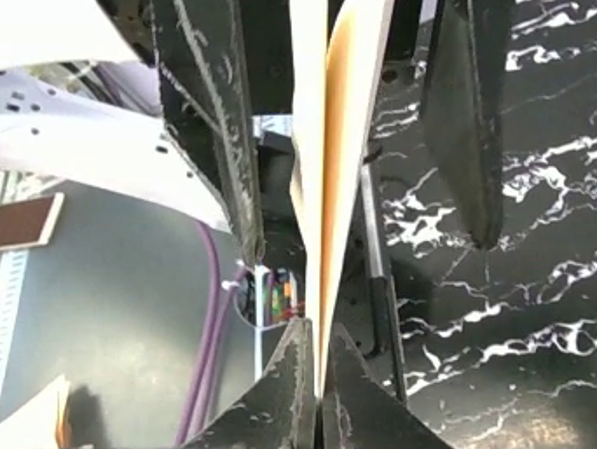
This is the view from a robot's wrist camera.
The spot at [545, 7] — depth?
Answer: 65.0 cm
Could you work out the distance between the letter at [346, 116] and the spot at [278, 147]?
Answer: 38.8 cm
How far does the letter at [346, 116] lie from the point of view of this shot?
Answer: 12.5 cm
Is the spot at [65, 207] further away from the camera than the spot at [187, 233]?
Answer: yes
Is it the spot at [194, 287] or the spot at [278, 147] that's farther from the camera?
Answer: the spot at [194, 287]
